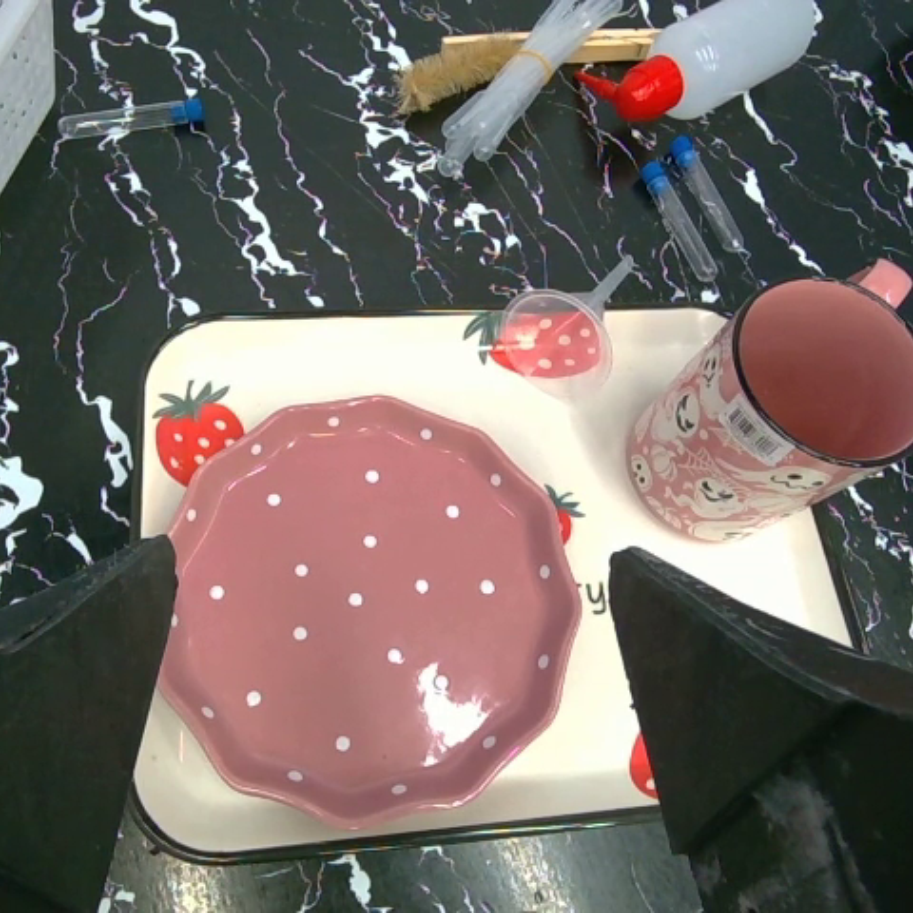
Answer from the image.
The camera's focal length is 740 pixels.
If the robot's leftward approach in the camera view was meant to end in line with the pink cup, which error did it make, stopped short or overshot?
overshot
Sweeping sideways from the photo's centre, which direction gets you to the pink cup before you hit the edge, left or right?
right
